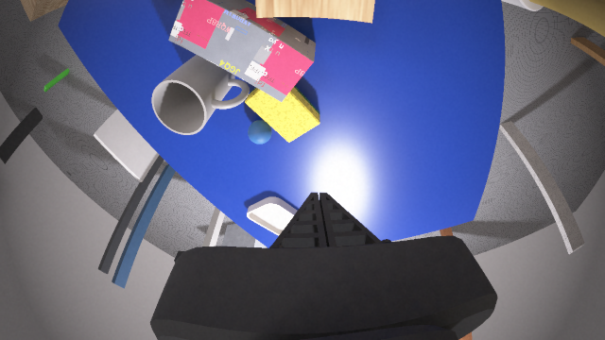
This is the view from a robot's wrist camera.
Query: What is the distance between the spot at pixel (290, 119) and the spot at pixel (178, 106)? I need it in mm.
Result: 168
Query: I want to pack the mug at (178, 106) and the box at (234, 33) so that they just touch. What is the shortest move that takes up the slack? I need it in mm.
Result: 24
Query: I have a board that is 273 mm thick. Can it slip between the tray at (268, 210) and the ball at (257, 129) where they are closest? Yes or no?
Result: No.
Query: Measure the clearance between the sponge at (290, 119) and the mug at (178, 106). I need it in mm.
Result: 14
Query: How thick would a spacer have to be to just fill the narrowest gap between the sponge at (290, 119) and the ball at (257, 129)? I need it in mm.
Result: 9
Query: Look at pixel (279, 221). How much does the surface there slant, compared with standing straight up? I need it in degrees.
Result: 90
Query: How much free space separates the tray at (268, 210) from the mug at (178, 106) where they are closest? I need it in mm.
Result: 274
